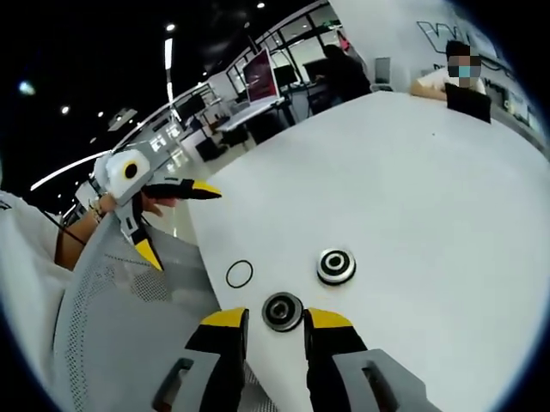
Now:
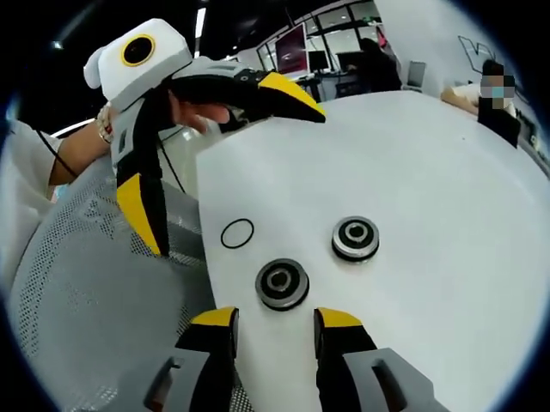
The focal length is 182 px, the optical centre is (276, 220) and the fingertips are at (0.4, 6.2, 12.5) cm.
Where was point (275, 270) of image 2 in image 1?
[275, 303]
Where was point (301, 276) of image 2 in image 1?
[295, 305]
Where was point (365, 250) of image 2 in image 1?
[344, 275]
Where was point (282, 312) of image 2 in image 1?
[285, 332]
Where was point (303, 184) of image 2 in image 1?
[287, 221]
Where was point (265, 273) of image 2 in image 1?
[267, 306]
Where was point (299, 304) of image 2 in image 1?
[298, 325]
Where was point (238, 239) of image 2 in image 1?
[241, 278]
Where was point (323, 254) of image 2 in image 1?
[311, 282]
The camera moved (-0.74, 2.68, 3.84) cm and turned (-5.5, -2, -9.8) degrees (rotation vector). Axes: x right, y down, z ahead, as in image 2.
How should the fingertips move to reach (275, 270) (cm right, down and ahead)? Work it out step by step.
Match in image 1: (275, 303)
Lens distortion: too large to triangulate
Depth: about 14.2 cm
Right of the camera = (x - centre x) * depth / focal length = (275 - 276) * 14.2 / 182 = -0.1 cm
Down from the camera = (y - centre y) * depth / focal length = (270 - 220) * 14.2 / 182 = 3.9 cm
Offset = (right, down, depth) - fingertips = (-0.1, 3.9, 14.2) - (0.4, 6.2, 12.5) = (-0.5, -2.3, 1.7) cm
Between the fingers? no
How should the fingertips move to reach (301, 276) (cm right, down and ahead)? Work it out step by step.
Match in image 1: (295, 305)
Lens distortion: small
With the camera's turn undone = (295, 305) rotated by (5.5, 2, 9.8) degrees = (288, 287)
Shift in x = 288 - 301 = -13 px
Pixels from centre = 288 - 276 = 12 px
Depth = (focal length * move right - pixels from centre * move ahead) / shift = (182 * (-0.74) - 12 * 3.84) / (-13) = (-134.68 - 46.08) / (-13) = -180.76 / (-13) = 13.9 cm
Right of the camera: about 2.0 cm
Down from the camera: about 4.5 cm
Offset = (right, down, depth) - fingertips = (2.0, 4.5, 13.9) - (0.4, 6.2, 12.5) = (1.6, -1.7, 1.4) cm
Between the fingers? maybe
